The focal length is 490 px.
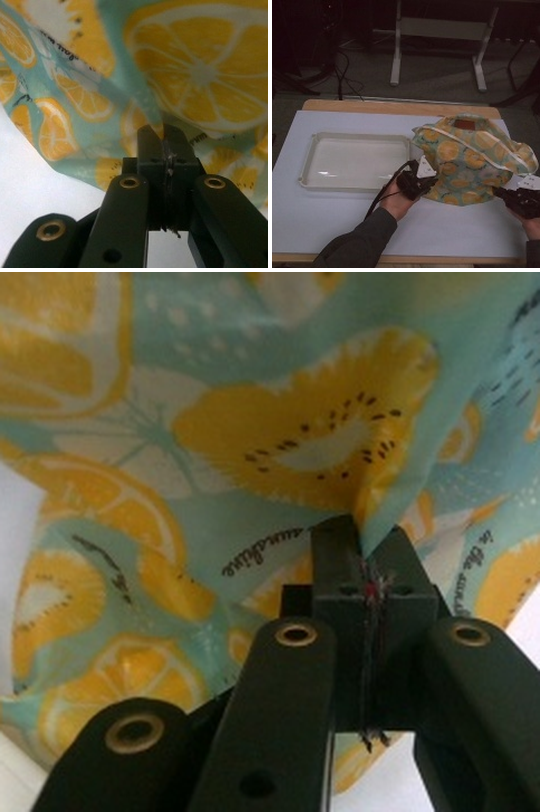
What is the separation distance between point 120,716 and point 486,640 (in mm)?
52

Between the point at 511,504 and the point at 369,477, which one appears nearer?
the point at 369,477

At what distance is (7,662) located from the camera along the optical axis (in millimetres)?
183

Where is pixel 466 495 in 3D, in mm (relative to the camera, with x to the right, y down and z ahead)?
(49, -12, 118)

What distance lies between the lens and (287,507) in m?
0.105

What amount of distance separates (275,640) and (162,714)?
0.062 feet

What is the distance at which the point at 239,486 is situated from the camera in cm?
10.1

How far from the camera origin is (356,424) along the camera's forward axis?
9.6 centimetres

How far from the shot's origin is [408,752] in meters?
0.154

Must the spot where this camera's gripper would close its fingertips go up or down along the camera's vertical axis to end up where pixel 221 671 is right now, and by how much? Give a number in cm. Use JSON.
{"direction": "down", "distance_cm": 3.5}

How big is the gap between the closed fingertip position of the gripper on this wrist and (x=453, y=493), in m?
0.031

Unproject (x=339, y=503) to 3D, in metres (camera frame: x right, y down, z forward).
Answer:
(0.015, -0.008, 0.104)

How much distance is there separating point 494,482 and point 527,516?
32 mm

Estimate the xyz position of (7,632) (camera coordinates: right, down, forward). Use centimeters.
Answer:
(-9.7, 3.4, 19.0)

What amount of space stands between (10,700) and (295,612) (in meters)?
0.094

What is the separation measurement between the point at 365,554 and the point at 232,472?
3.1 cm

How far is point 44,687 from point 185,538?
6.2 cm

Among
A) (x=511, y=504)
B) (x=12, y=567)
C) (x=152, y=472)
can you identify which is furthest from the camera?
(x=12, y=567)

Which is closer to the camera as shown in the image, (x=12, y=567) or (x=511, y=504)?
(x=511, y=504)

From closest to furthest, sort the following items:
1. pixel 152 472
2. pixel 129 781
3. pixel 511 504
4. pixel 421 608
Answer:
pixel 129 781 → pixel 421 608 → pixel 152 472 → pixel 511 504

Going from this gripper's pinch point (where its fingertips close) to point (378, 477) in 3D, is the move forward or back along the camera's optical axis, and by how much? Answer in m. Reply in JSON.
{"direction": "back", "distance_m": 0.019}

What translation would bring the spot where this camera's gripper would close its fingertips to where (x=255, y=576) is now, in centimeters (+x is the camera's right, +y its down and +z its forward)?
(-2.2, 0.6, 0.7)

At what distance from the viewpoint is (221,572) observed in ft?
0.398

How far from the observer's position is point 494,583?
0.486 feet

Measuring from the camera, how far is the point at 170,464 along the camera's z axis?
9.8 centimetres

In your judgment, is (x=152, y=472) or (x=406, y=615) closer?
(x=406, y=615)

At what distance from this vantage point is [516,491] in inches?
5.29
